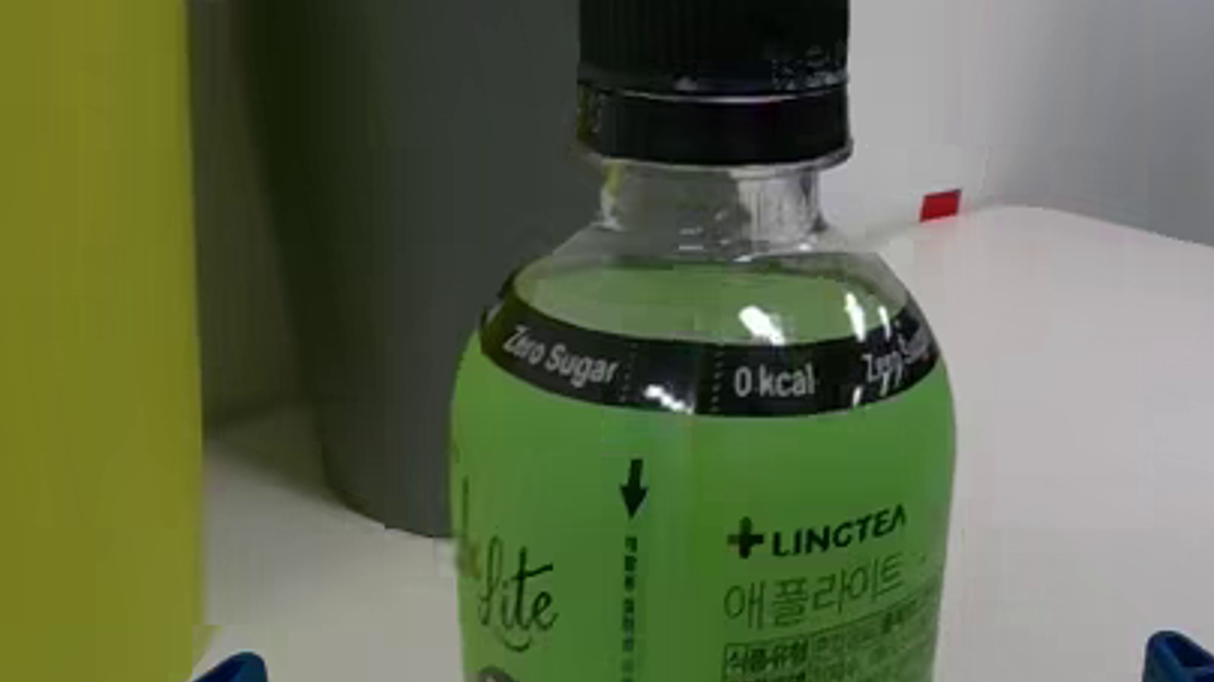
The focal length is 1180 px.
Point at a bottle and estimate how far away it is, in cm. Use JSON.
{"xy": [698, 506], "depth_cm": 12.2}
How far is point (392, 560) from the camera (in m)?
0.392
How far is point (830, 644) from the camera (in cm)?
13.1
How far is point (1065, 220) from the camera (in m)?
0.814
